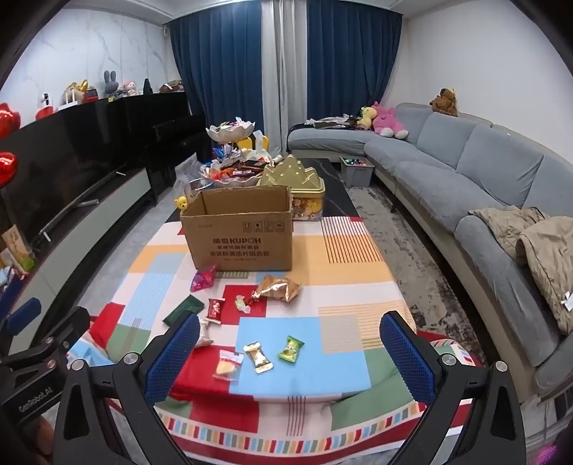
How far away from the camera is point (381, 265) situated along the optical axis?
51.0 centimetres

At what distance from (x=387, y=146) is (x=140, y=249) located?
206.8 centimetres

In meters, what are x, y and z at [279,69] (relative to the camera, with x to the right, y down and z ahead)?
(-0.121, -2.159, 2.051)

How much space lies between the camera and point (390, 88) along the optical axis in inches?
85.69

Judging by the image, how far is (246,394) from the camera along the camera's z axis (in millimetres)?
282

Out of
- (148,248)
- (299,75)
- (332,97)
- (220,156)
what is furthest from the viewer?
(332,97)

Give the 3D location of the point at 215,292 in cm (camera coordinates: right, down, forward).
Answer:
(-16.2, 10.0, 45.5)

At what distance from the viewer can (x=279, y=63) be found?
200.1cm

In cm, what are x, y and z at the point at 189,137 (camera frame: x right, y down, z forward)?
(-109.6, -119.6, 202.7)

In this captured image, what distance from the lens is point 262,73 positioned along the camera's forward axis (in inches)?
81.33

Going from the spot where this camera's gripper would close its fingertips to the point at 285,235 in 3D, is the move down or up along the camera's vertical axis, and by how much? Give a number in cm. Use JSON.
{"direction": "up", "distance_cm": 5.7}

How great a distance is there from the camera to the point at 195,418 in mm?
280

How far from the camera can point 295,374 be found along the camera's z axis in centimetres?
31.1

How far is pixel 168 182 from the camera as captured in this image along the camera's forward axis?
2.139 metres

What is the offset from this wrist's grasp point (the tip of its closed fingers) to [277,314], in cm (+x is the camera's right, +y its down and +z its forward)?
(-2.6, 9.4, 27.9)

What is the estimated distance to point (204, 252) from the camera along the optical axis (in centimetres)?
46.4

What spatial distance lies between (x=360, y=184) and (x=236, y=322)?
5.820ft

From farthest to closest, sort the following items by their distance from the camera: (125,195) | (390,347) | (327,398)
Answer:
(125,195)
(327,398)
(390,347)

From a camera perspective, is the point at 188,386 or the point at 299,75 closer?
the point at 188,386

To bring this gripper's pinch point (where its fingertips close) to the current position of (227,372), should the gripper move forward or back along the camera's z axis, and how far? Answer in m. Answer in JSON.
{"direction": "forward", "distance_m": 0.174}

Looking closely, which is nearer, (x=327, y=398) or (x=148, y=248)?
(x=327, y=398)

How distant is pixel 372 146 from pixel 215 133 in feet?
4.821

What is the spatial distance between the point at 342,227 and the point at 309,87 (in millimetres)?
2508

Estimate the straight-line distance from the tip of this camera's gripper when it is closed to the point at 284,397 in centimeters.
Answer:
24.7

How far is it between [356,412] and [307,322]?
19.1cm

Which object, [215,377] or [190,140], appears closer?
[215,377]

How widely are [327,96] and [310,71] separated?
396 millimetres
